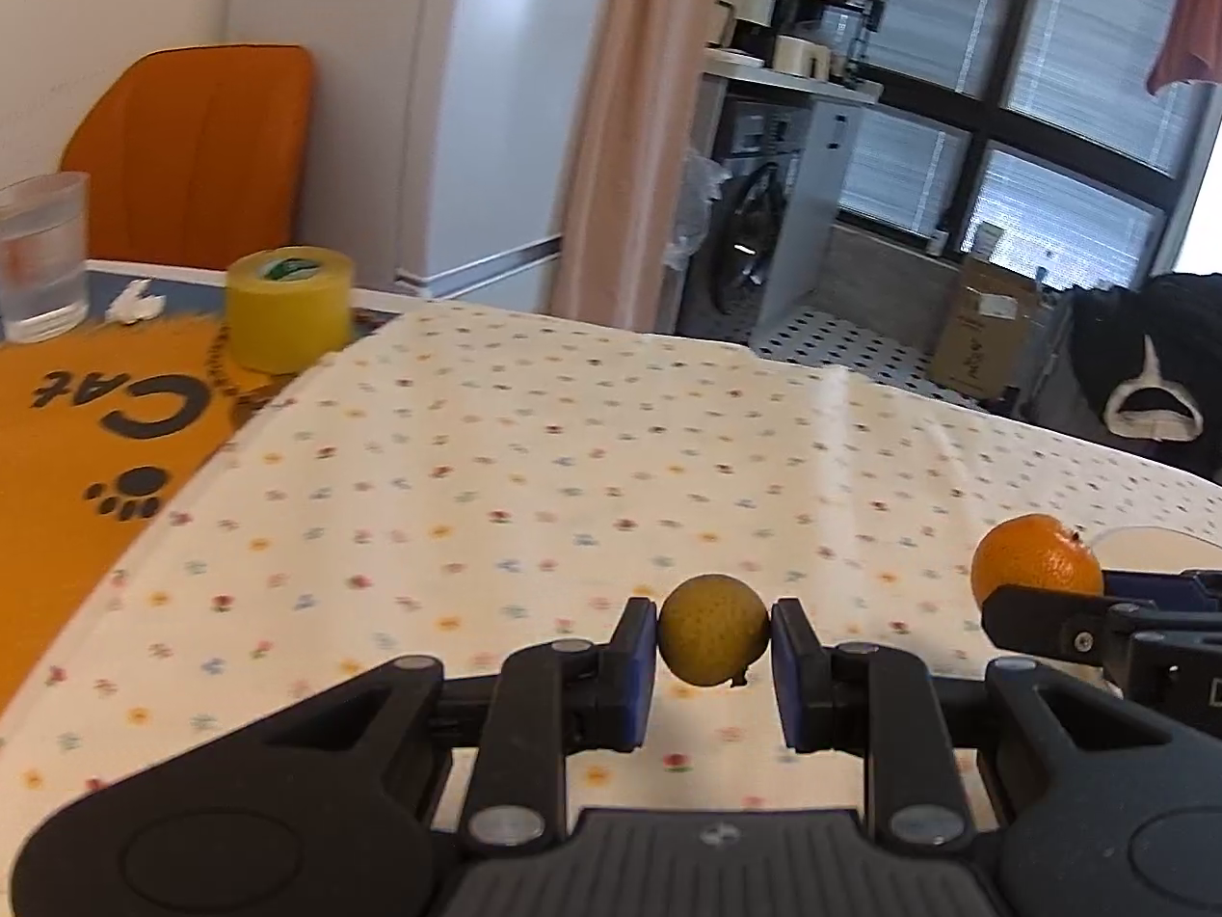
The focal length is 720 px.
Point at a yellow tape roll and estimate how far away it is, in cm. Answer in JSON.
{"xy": [288, 299], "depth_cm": 33.2}
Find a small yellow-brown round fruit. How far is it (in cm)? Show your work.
Location: (711, 617)
Edge pixels: (713, 574), (713, 685)
Span in the image = 685 - 574 = 111 px
True span: about 2.4 cm
Distance = focal length * true span / span in the image = 720 * 2.4 / 111 = 15.6 cm
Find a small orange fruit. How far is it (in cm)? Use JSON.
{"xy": [1038, 552], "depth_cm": 19.4}
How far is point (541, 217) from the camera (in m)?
1.050
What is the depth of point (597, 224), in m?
1.143
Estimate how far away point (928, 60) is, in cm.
241.0
